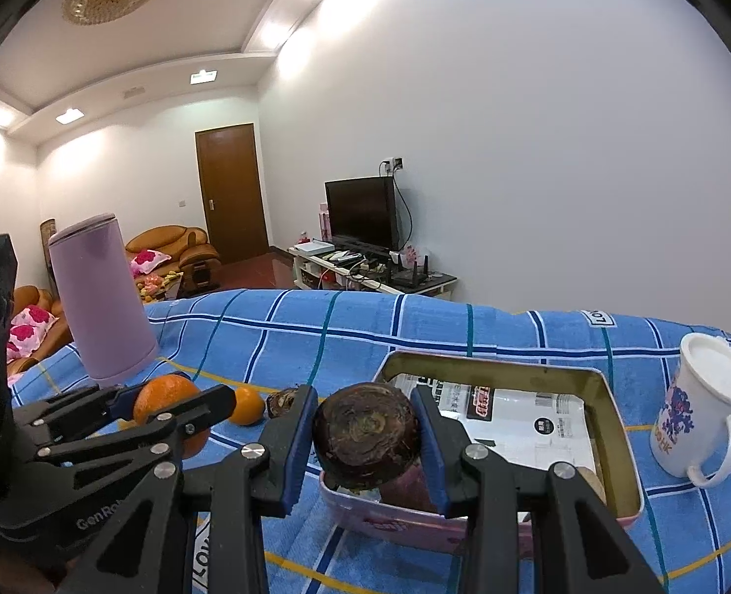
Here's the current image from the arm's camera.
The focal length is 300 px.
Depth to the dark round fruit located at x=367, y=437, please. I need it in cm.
Roughly 9.2 centimeters.
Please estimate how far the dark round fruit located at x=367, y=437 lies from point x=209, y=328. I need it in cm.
Roughly 35.4 centimeters.
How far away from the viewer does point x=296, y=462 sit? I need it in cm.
Roughly 7.8 centimeters.
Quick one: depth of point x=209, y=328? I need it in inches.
Roughly 14.7 inches.
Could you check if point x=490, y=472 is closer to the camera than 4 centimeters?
No.
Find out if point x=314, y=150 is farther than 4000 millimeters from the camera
No.
